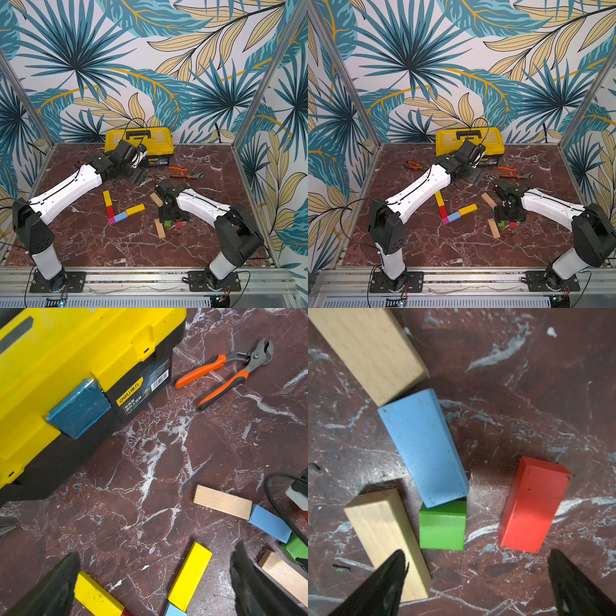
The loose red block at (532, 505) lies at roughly 10.9 cm from the camera.
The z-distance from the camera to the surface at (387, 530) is 12.0 cm.
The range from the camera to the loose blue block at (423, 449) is 9.7 cm.
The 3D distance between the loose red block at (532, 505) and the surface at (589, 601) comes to 5.3 cm.
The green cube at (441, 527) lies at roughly 11.6 cm from the camera.
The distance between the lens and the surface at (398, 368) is 8.4 cm.
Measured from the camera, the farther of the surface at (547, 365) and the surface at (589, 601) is the surface at (547, 365).
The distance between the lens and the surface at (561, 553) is 8.4 cm.
